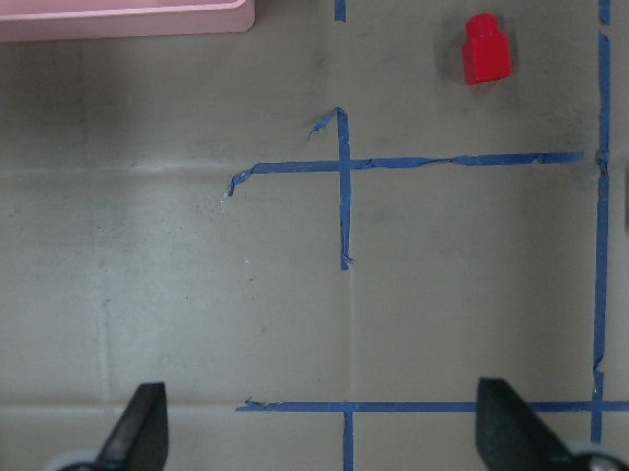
gap between jaw tips and the red block at <484, 47>? No need to be exact. Answer in a sentence. The fingertips are 38 cm from the red block at <484, 47>.
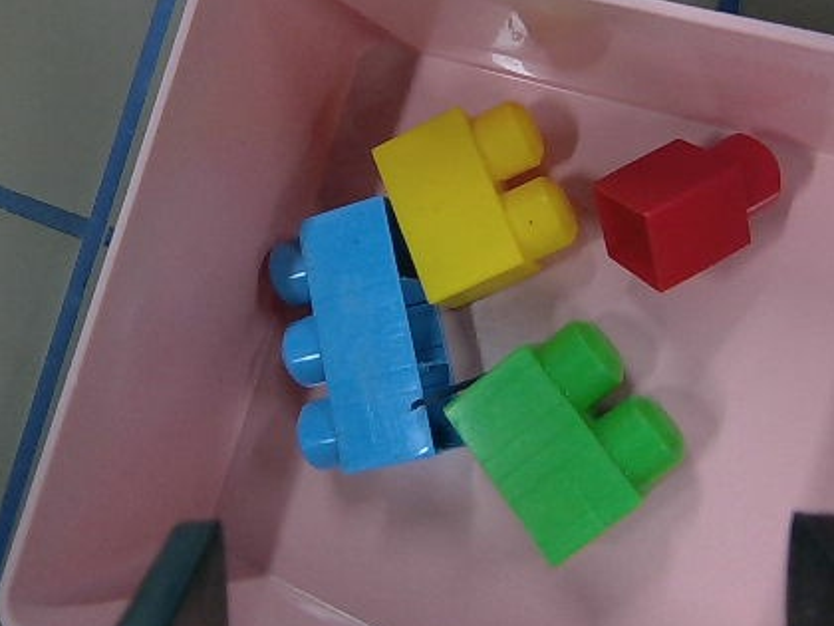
gap between jaw tips and the small red brick at <684, 213>? No need to be exact. Answer in a sentence. The fingertips are 16 cm from the small red brick at <684, 213>.
